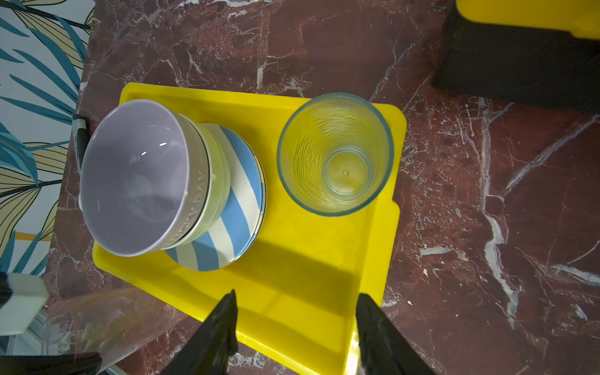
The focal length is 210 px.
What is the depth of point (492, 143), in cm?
24.0
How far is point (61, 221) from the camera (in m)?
0.486
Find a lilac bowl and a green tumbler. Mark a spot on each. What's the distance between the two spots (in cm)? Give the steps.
Lilac bowl: at (136, 175), depth ≈ 27.4 cm
Green tumbler: at (336, 153), depth ≈ 28.5 cm
Offset in the image plane ≈ 26.3 cm
Depth offset = 28.5 − 27.4 = 1.1 cm
Total distance = √(offset in the image plane² + depth offset²) = √(26.3² + 1.1²) = 26.3 cm
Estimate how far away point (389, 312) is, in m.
0.265
